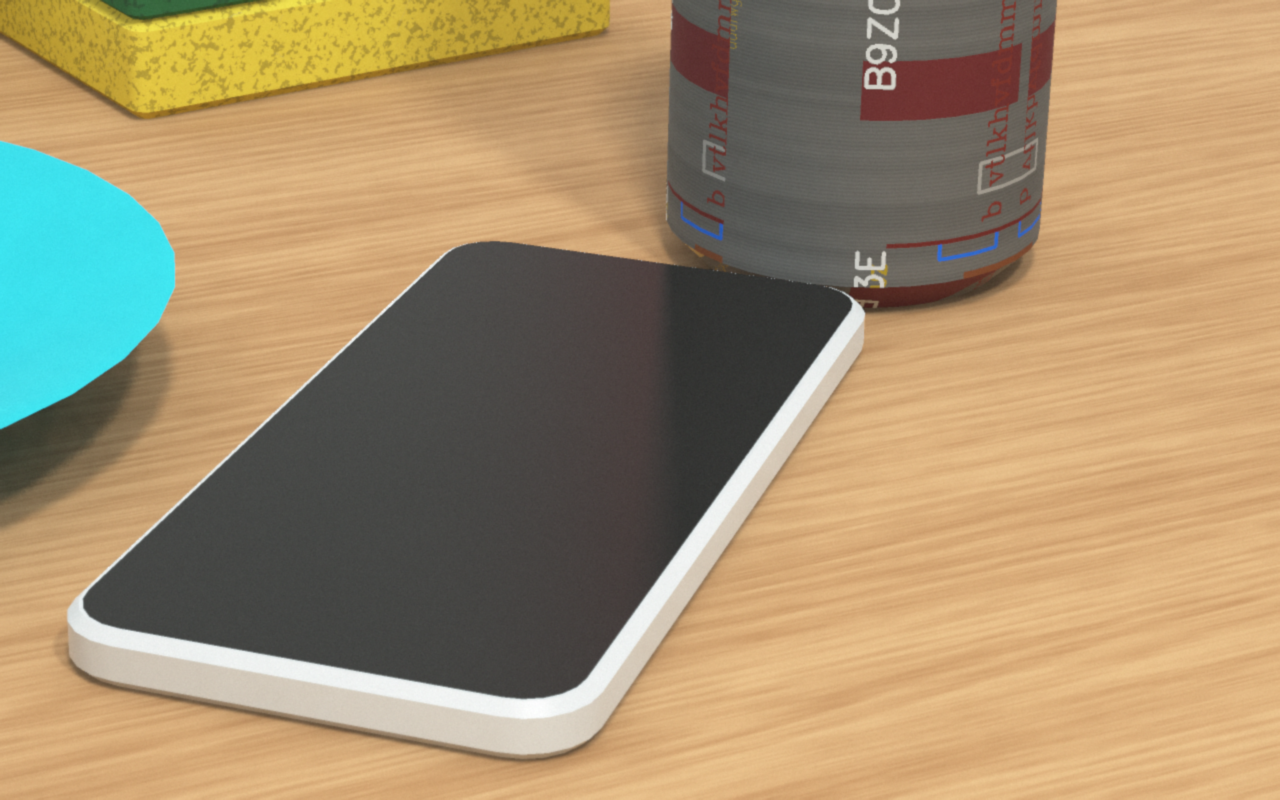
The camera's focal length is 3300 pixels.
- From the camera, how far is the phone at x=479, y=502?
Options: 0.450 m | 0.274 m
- 0.450 m
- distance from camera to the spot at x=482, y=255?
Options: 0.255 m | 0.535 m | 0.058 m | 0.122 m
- 0.535 m
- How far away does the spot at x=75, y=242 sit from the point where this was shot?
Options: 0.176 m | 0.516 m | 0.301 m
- 0.516 m
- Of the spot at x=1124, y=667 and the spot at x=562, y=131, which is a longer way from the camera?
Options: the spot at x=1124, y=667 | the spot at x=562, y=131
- the spot at x=562, y=131
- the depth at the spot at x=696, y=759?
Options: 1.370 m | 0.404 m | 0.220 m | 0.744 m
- 0.404 m
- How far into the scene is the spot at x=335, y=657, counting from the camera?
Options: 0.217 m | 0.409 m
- 0.409 m
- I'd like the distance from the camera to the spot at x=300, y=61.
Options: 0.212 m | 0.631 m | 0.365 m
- 0.631 m
